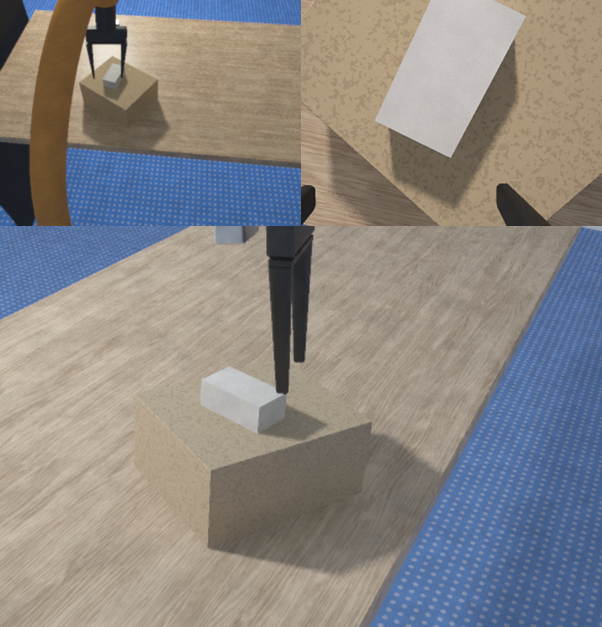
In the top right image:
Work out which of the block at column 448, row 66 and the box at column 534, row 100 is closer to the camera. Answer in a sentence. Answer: Between the box at column 534, row 100 and the block at column 448, row 66, the nearer to the camera turns out to be the block.
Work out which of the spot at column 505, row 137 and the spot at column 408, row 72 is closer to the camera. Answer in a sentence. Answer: Between the spot at column 408, row 72 and the spot at column 505, row 137, the nearer to the camera turns out to be the spot at column 408, row 72.
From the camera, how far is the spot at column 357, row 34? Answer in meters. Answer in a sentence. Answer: From the viewpoint of this photo, the spot at column 357, row 34 is 0.172 m away.
